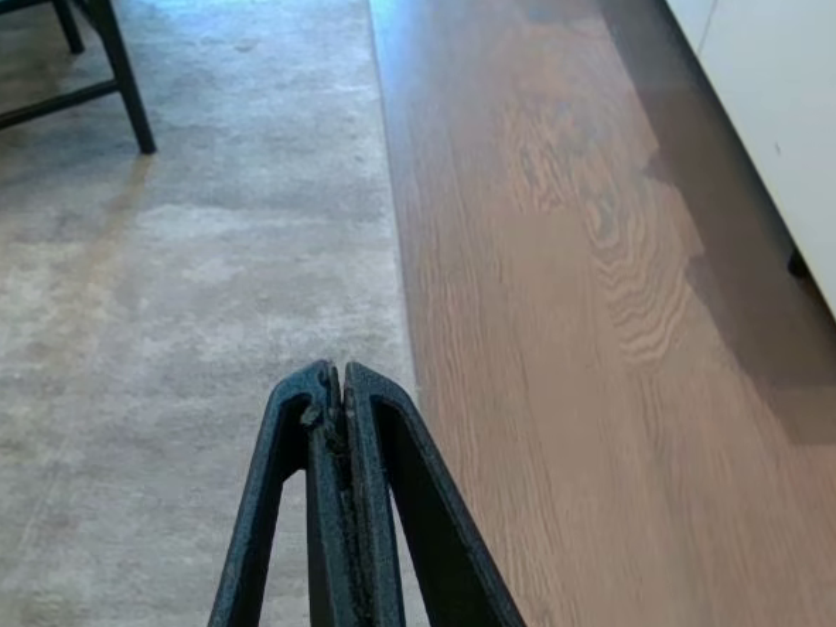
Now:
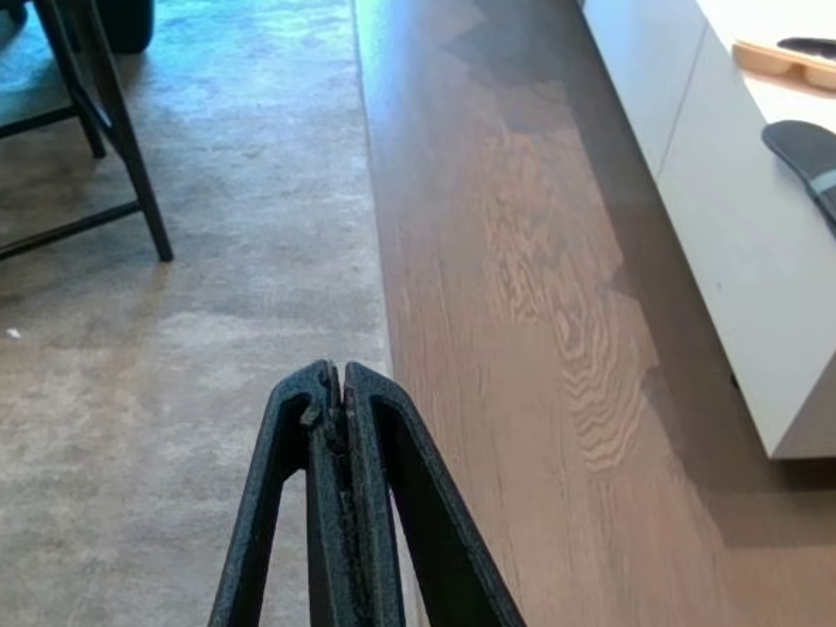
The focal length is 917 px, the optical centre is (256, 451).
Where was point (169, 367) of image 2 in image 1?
[148, 260]
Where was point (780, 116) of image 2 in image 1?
out of view
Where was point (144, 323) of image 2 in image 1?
[122, 216]
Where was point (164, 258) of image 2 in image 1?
[146, 150]
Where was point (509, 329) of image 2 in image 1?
[533, 218]
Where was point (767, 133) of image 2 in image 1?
out of view
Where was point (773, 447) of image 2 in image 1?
out of view
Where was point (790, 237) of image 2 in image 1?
out of view
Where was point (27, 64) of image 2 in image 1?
out of view
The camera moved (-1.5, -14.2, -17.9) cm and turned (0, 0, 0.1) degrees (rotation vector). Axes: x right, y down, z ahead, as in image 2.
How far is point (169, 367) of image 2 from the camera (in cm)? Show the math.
Match in image 1: (148, 260)
Lens distortion: small
With the camera's turn undone = (148, 260) rotated by (0, 0, -0.1) degrees = (148, 260)
Shift in y = 260 - 367 = -107 px
Pixels from centre = 260 - 451 = -191 px
Depth = (focal length × move down - pixels from centre × move ahead) / shift = (917 × (-14.2) - (-191) × (-17.9)) / (-107) = (-13021.4 - 3418.9) / (-107) = -16440.3 / (-107) = 153.6 cm
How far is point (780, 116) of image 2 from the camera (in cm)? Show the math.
Match in image 1: out of view, so can't triangulate
Depth ≈ 116.0 cm
